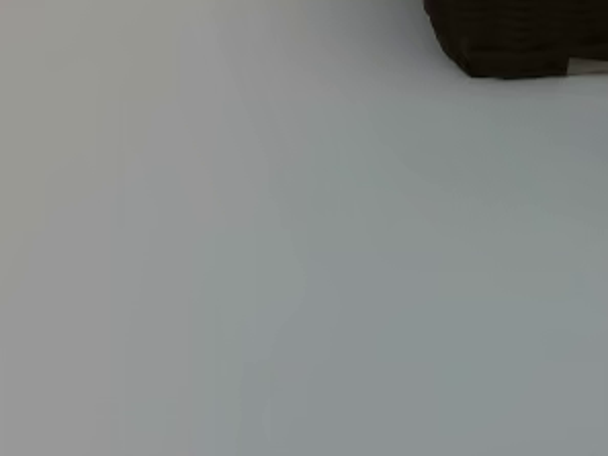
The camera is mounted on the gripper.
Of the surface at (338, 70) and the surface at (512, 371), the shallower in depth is the surface at (512, 371).
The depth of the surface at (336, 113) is 55.9 centimeters.
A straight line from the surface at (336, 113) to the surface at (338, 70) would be 3.0 centimeters long.
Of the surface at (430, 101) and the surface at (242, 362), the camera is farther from the surface at (430, 101).
